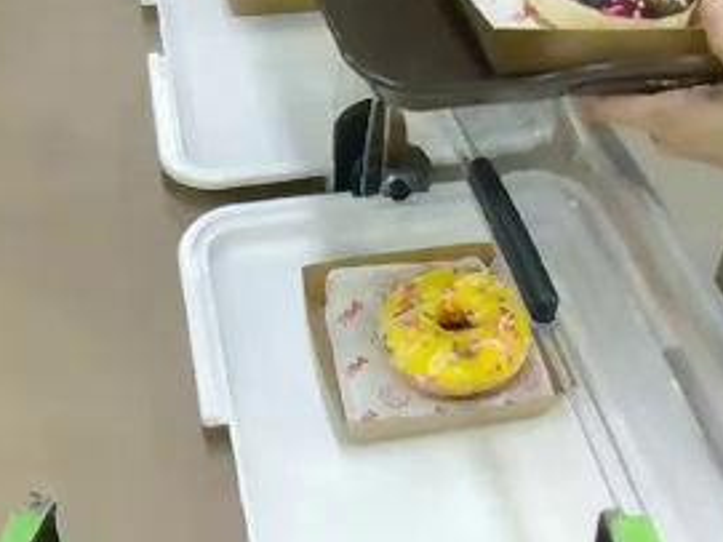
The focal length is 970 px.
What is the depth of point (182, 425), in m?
0.581
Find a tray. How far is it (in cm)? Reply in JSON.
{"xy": [393, 12], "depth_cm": 49.3}
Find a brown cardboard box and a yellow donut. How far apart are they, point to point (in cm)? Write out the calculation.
Brown cardboard box: at (476, 412), depth ~ 56.2 cm
Yellow donut: at (452, 327), depth ~ 59.7 cm
Difference in the image plane ~ 4.9 cm
Depth difference = 59.7 - 56.2 = 3.5 cm
Straight-line distance = sqrt(difference in the image plane**2 + depth difference**2) = sqrt(4.9**2 + 3.5**2) = 6.0 cm
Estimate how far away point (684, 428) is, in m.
0.562
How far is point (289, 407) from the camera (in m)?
0.582
